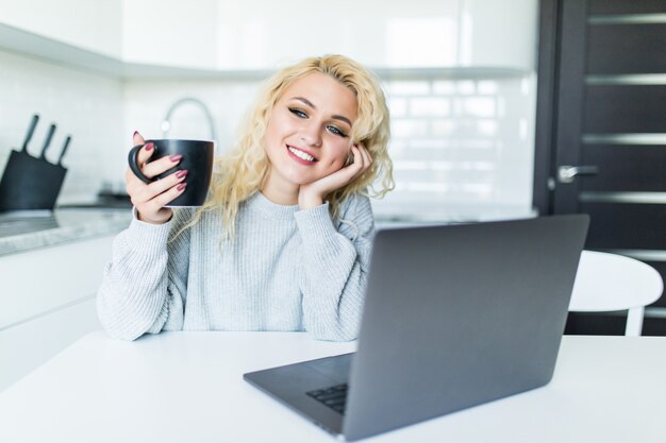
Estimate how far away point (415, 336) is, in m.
0.695
